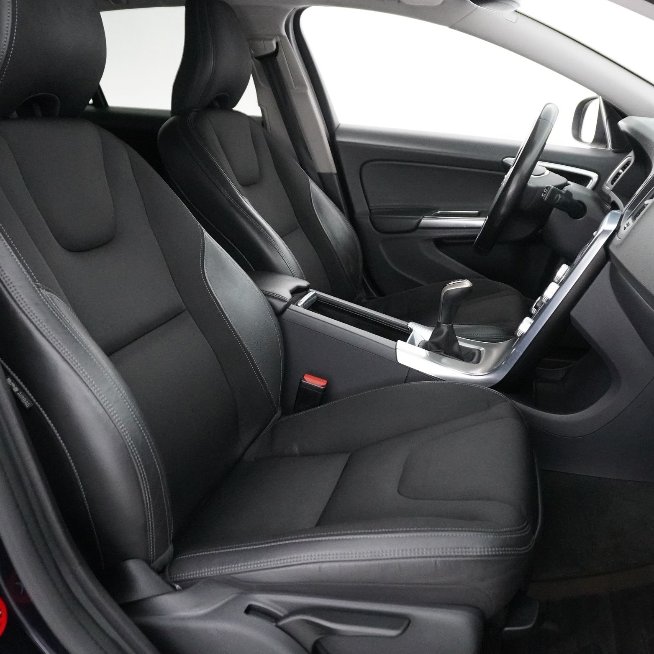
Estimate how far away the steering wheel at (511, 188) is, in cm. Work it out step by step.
Edges: (552, 103), (481, 254)
Actual size ≈ 39.3 cm
Size in pixels = sqrt((552 - 481)^2 + (254 - 103)^2) = 167 px
Focal length ≈ 700 px
Depth = focal length * actual size / size in pixels = 700 * 39.3 / 167 = 164.7 cm
